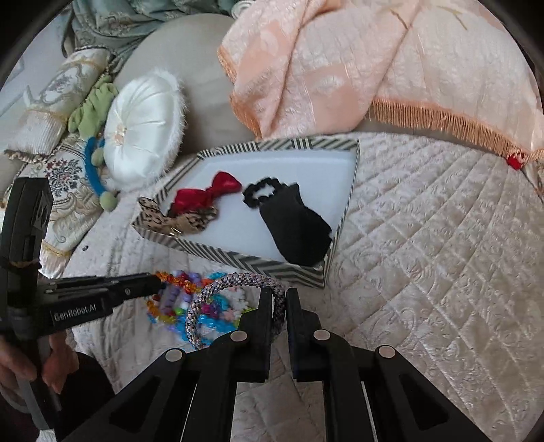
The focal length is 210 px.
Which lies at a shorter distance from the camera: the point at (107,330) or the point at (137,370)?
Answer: That's the point at (137,370).
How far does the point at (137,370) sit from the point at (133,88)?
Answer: It comes to 671mm.
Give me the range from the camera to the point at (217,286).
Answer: About 125mm from the camera.
